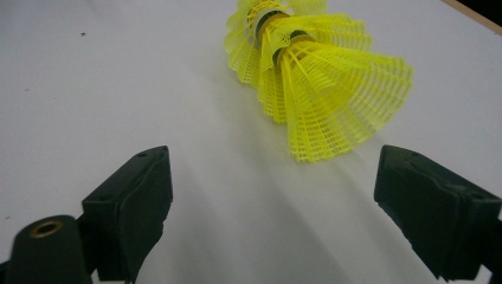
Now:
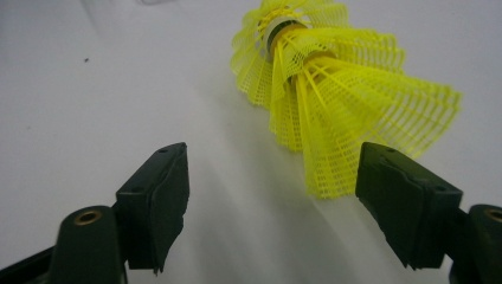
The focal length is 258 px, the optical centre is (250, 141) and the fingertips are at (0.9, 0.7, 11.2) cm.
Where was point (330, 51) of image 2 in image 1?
[311, 37]
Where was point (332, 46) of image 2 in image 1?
[312, 35]
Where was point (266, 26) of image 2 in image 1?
[255, 16]
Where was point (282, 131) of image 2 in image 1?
[267, 104]
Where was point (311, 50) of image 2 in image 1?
[295, 36]
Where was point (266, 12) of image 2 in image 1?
[256, 2]
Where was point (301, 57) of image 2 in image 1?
[286, 42]
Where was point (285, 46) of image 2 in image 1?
[273, 31]
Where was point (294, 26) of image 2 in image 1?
[280, 15]
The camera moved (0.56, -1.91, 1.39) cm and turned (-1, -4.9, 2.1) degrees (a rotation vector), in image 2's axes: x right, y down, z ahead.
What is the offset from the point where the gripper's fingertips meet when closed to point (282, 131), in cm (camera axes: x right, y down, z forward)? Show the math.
Same point in image 1: (267, 104)
Lens distortion: small
Corrected for the turn = (267, 104) rotated by (1, 4.9, -2.1) degrees = (288, 98)
Disparity in y = 98 - 131 = -33 px
Pixels from centre = 98 - 141 = -43 px
Depth = (focal length · move down - pixels from centre · move ahead) / disparity = (258 · (-1.91) - (-43) · 1.39) / (-33) = (-492.78 - (-59.77)) / (-33) = -433.01 / (-33) = 13.1 cm
Right of the camera = (x - centre x) · depth / focal length = (282 - 250) · 13.1 / 258 = 1.6 cm
Down from the camera = (y - centre y) · depth / focal length = (131 - 141) · 13.1 / 258 = -0.5 cm
From the fingertips = (right, down, depth) - fingertips = (1.6, -0.5, 13.1) - (0.9, 0.7, 11.2) = (0.7, -1.2, 1.9) cm
Would the fingertips close on that exact spot? no
